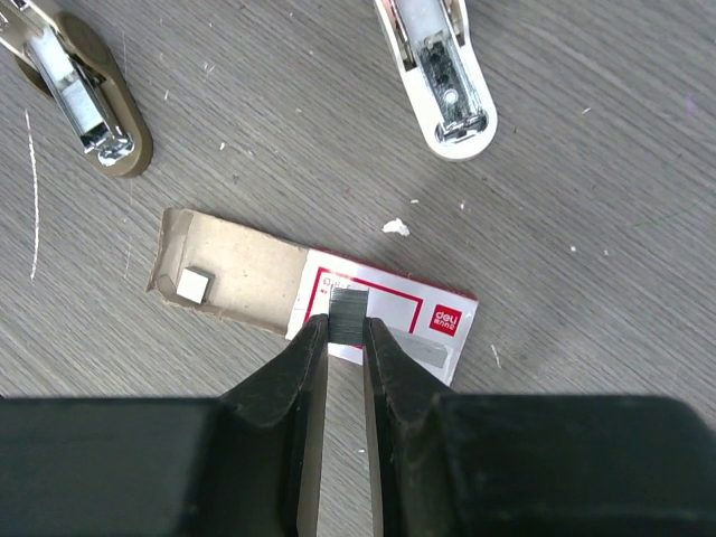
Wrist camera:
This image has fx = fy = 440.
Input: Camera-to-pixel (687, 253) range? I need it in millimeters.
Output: 159 millimeters.
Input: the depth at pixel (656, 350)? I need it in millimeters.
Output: 164 millimeters.
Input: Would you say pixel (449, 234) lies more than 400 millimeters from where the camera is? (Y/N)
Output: N.
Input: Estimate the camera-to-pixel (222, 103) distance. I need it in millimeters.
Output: 187 millimeters.
